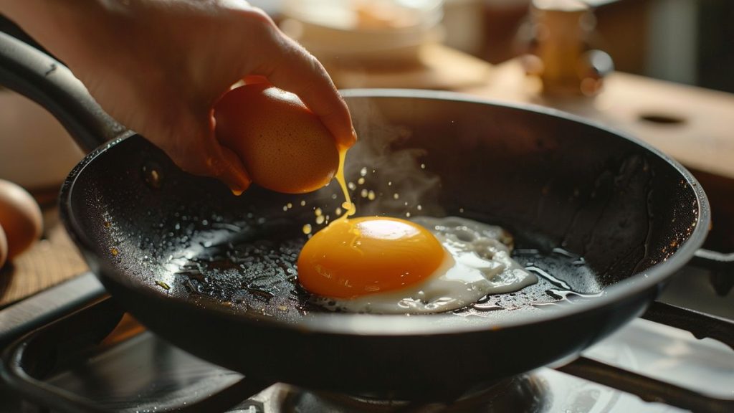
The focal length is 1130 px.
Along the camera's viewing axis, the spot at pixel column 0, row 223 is fifty-three centimetres out.
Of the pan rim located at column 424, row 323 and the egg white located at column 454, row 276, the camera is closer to the pan rim.
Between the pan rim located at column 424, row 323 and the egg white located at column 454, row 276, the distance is twelve centimetres.
